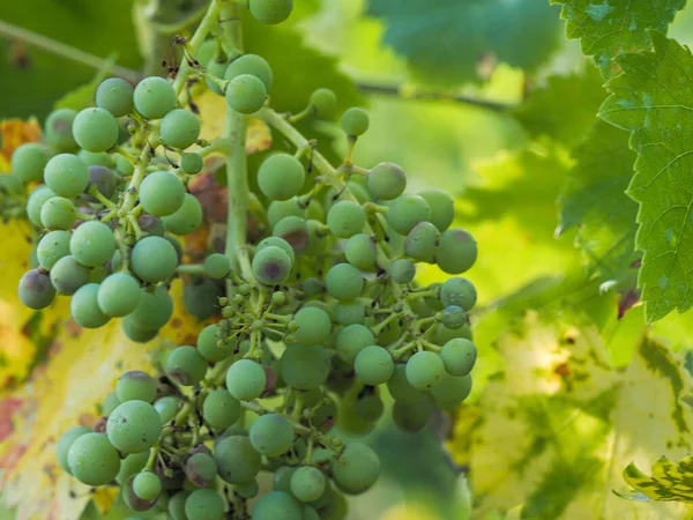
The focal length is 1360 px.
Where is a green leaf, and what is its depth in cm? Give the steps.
Pixel: (658, 166)
Opposite edges: (651, 32), (668, 312)
Span in the image = √((668 - 651)² + (312 - 32)²) = 281 px
Real span ≈ 6.6 cm
Depth = focal length · real span / span in the image = 1360 · 6.6 / 281 = 31.9 cm
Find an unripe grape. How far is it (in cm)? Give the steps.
Pixel: (250, 68)
Opposite edges: (229, 65), (272, 73)
Span in the image = √((272 - 229)² + (73 - 65)²) = 44 px
Real span ≈ 1.1 cm
Depth = focal length · real span / span in the image = 1360 · 1.1 / 44 = 34.0 cm
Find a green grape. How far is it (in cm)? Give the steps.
Pixel: (134, 426)
Opposite edges: (109, 439), (158, 415)
Span in the image = √((158 - 109)² + (439 - 415)²) = 55 px
Real span ≈ 1.2 cm
Depth = focal length · real span / span in the image = 1360 · 1.2 / 55 = 29.7 cm
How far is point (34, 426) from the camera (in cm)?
41.9
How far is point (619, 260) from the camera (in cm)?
38.5
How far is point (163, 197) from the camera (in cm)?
30.5
